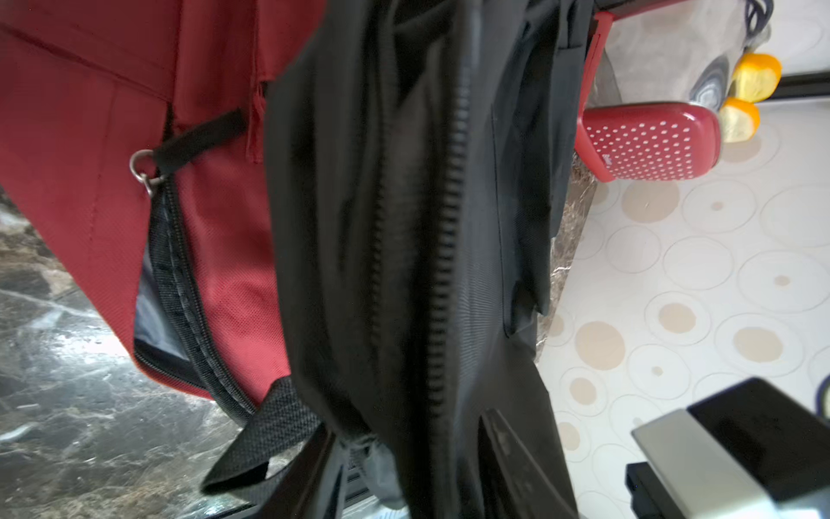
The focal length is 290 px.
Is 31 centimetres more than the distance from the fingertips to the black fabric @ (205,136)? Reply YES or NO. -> YES.
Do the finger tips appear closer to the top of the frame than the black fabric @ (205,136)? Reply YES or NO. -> NO.
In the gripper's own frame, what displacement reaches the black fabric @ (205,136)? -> 9.6 centimetres left, then 7.5 centimetres up, then 8.3 centimetres forward.
